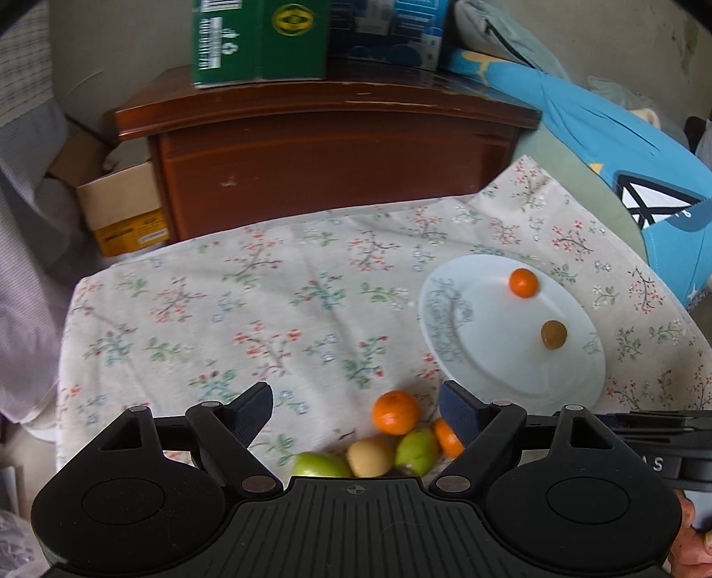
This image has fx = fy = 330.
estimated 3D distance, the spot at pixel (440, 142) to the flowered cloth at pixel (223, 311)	30.4 centimeters
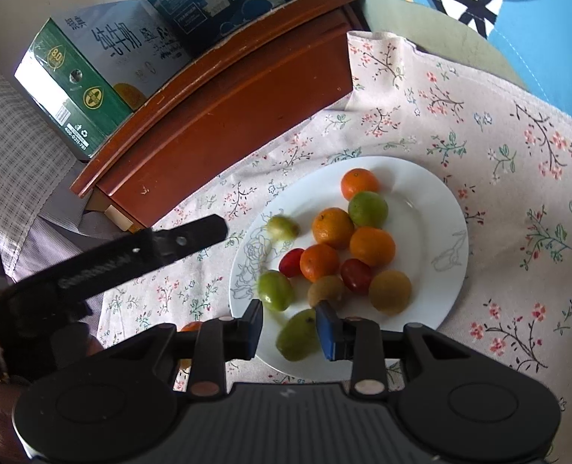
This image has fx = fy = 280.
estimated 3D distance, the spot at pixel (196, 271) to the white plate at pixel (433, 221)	25.8 centimeters
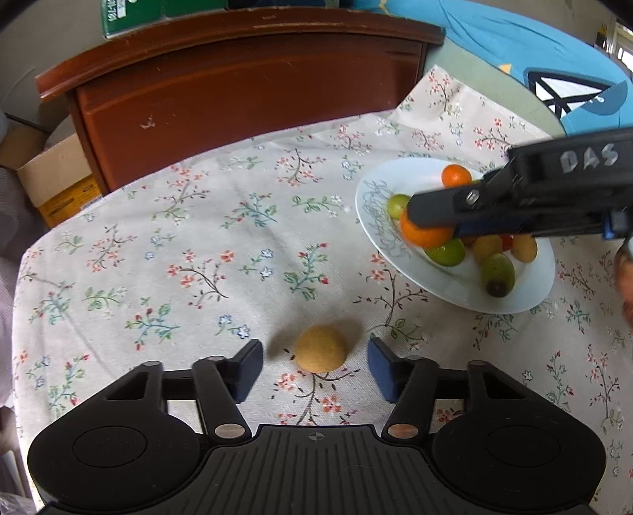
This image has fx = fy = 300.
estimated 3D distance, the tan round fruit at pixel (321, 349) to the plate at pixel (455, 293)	10.4 centimeters
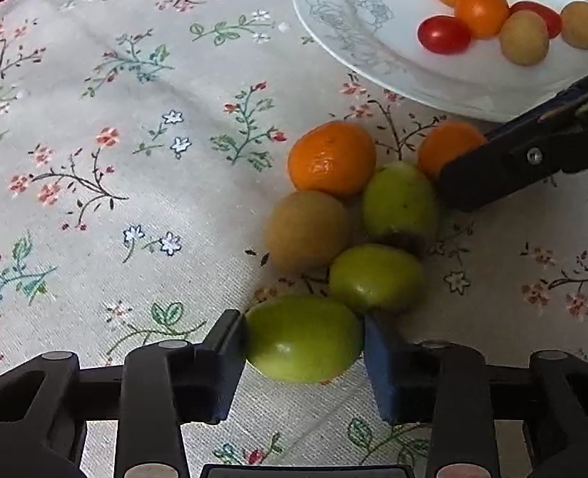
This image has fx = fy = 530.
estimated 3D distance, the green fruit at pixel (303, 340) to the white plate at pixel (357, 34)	16.6 centimeters
